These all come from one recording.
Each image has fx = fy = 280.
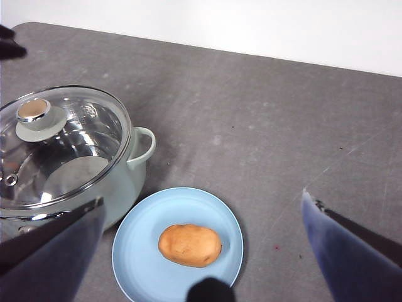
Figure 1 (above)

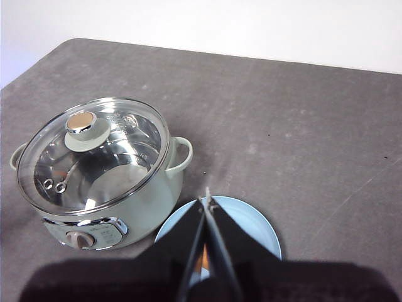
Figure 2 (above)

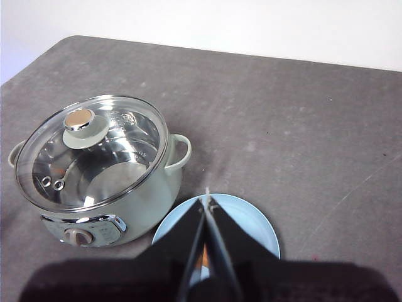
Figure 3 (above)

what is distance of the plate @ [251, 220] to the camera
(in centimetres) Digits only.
47.8
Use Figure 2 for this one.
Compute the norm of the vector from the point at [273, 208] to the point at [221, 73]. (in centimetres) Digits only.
42.7
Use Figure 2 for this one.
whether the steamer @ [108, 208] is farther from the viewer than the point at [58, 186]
nope
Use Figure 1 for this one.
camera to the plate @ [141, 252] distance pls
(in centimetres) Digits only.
45.0
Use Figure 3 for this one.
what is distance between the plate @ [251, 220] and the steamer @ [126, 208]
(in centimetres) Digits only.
20.7
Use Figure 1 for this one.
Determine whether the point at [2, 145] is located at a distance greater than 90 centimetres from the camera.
nope
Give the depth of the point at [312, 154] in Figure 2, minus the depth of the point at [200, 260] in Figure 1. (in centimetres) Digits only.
16.6
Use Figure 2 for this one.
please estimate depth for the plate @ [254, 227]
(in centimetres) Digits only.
47.4
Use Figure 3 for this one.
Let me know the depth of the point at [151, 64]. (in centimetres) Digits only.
84.1
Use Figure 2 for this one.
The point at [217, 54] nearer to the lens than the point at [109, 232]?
nope
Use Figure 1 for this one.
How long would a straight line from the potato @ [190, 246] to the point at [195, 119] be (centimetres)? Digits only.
31.4
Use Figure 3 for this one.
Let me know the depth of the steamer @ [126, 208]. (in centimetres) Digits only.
40.2
